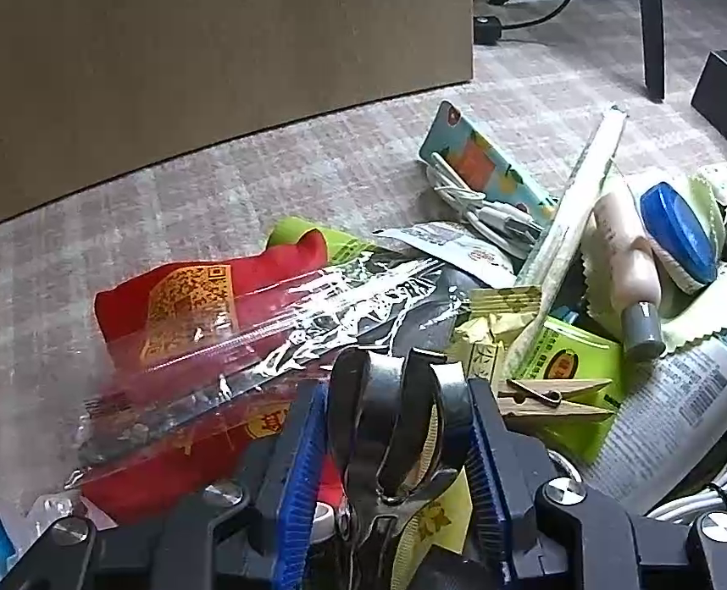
point (241, 381) distance to camera = 144 mm.
shallower of point (594, 224) and point (229, 535) = Point (229, 535).
point (331, 113) depth = 301 mm.
